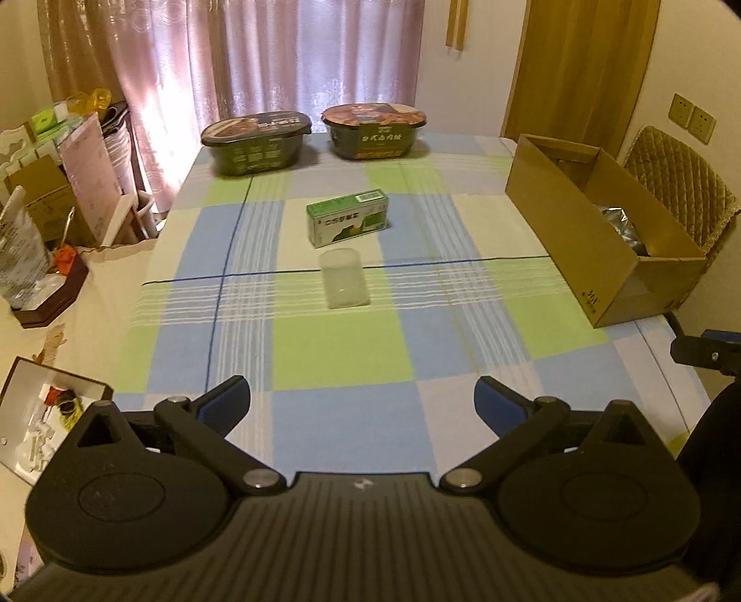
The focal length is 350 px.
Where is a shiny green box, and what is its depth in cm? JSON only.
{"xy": [348, 216], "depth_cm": 46.9}
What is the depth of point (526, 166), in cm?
52.6
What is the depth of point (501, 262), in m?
0.484
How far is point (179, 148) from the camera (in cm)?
139.4
